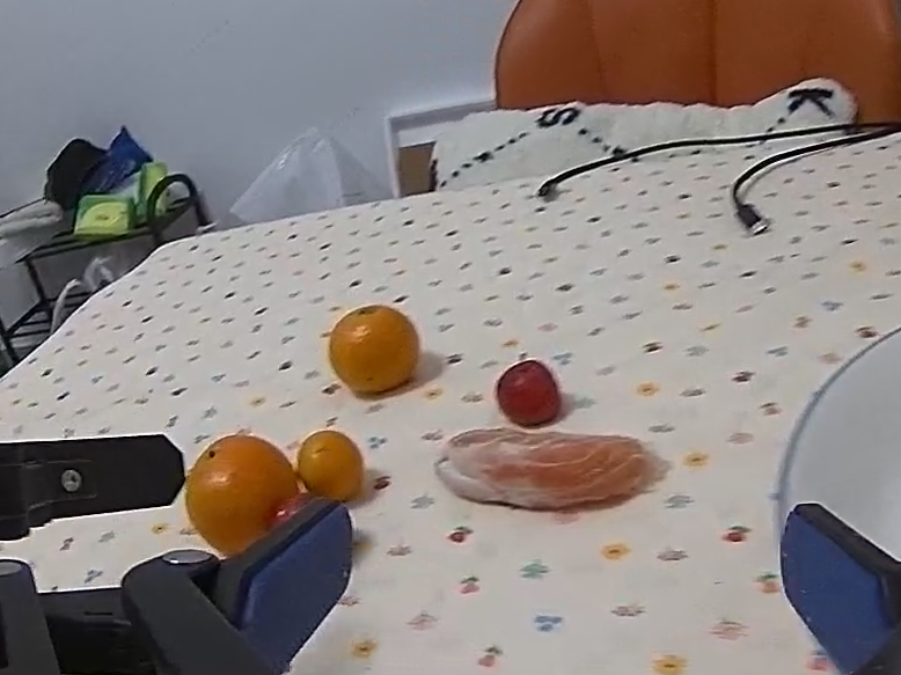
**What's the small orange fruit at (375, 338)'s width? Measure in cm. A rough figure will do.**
4

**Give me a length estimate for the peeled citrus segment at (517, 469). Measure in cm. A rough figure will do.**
7

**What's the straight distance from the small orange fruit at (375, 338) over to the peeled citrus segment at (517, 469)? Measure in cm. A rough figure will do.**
11

